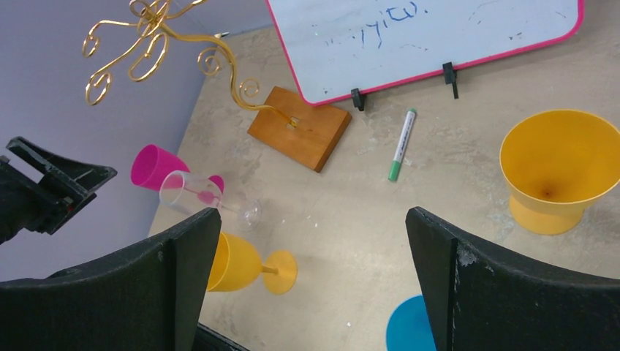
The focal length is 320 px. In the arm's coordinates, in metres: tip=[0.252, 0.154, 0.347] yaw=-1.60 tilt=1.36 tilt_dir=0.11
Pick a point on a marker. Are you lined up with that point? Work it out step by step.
Marker: at (409, 117)
Spot straight below the gripper: (451, 282)
Offset right in the image ≈ -0.019 m
Offset up in the image ≈ 0.255 m
Image right, in the arm's axes = (cos(yaw), sin(yaw)) = (cos(-1.60), sin(-1.60)) = (-0.029, -1.000)
Image up, in the arm's axes = (-sin(yaw), cos(yaw)) = (1.000, -0.029)
Move = offset right × image right + offset up × image up = -0.019 × (-0.029, -1.000) + 0.255 × (1.000, -0.029) = (0.256, 0.012) m
New position = tip + move = (0.252, 0.154) + (0.256, 0.012) = (0.508, 0.166) m
Distance to move = √(0.256² + 0.012²) = 0.256 m
Lined up (within 0.02 m)? 0.256 ≥ 0.02, so no
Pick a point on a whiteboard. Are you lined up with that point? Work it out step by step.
Whiteboard: at (368, 45)
Spot straight below the gripper: (451, 282)
Offset right in the image ≈ -0.049 m
Offset up in the image ≈ 0.356 m
Image right, in the arm's axes = (cos(yaw), sin(yaw)) = (cos(-1.60), sin(-1.60)) = (-0.029, -1.000)
Image up, in the arm's axes = (-sin(yaw), cos(yaw)) = (1.000, -0.029)
Move = offset right × image right + offset up × image up = -0.049 × (-0.029, -1.000) + 0.356 × (1.000, -0.029) = (0.357, 0.039) m
New position = tip + move = (0.252, 0.154) + (0.357, 0.039) = (0.609, 0.193) m
Distance to move = √(0.357² + 0.039²) = 0.359 m
Lined up (within 0.02 m)? 0.359 ≥ 0.02, so no
